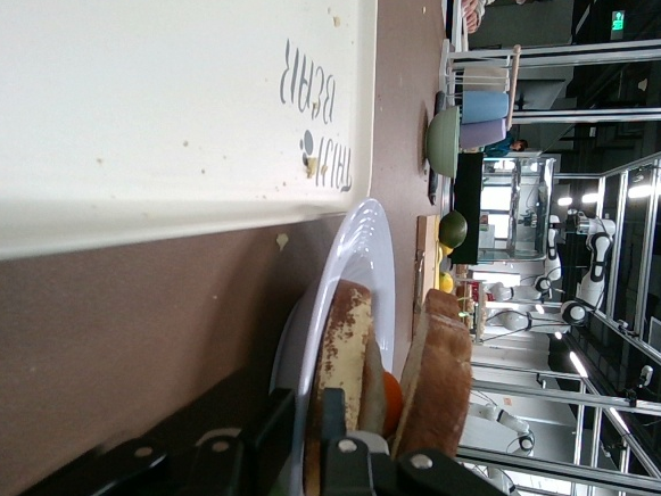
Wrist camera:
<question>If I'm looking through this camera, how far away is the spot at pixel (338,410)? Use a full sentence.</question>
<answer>Measured from the camera, the spot at pixel (338,410) is 0.141 meters away.</answer>
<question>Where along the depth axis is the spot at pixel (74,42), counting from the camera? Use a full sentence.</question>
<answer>The distance from the camera to the spot at pixel (74,42) is 0.097 meters.</answer>
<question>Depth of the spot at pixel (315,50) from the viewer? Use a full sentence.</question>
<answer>The z-distance from the camera to the spot at pixel (315,50) is 0.243 meters.</answer>
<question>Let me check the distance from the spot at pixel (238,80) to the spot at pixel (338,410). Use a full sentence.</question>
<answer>The 3D distance between the spot at pixel (238,80) and the spot at pixel (338,410) comes to 0.123 meters.</answer>
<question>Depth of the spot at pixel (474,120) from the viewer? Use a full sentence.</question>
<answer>Looking through the camera, the spot at pixel (474,120) is about 1.081 meters away.</answer>
